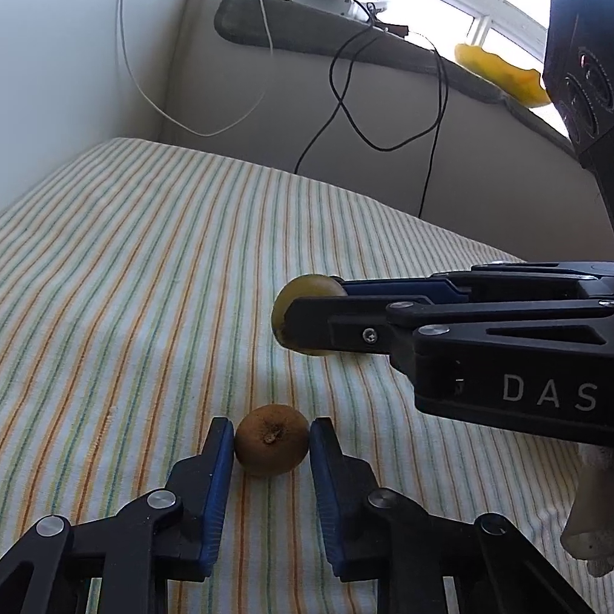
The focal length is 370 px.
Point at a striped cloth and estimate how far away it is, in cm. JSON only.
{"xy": [75, 352], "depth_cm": 14.0}
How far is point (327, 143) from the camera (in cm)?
47.2
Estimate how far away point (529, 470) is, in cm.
15.6
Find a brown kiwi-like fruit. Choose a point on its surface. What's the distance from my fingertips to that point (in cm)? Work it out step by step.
Where the fingertips would meet: at (271, 427), depth ≈ 13.1 cm
Brown kiwi-like fruit: at (273, 434), depth ≈ 11.1 cm
Ahead = object depth − fingertip depth = 11.1 − 13.1 = -2.0 cm
Right of the fingertips ≈ 0.1 cm
Down from the fingertips ≈ -0.3 cm
Total distance = √(ahead² + right² + down²) = √((-2.0)² + 0.1² + (-0.3)²) = 2.0 cm
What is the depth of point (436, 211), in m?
0.532
